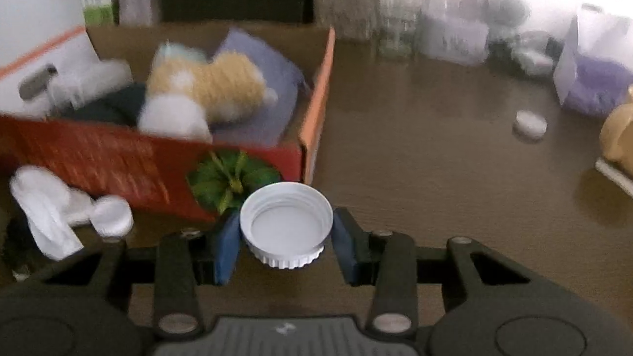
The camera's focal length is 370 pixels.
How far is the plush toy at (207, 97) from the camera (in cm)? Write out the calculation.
Physical size ≈ 10.8 cm
Edge pixels: (145, 103), (274, 91)
Apparent size = sqrt((274 - 145)^2 + (103 - 91)^2) = 130 px
Distance from the camera = focal length * physical size / apparent size = 370 * 10.8 / 130 = 30.7 cm
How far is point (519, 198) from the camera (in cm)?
25.3
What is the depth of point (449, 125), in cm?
35.1
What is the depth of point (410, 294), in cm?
6.4
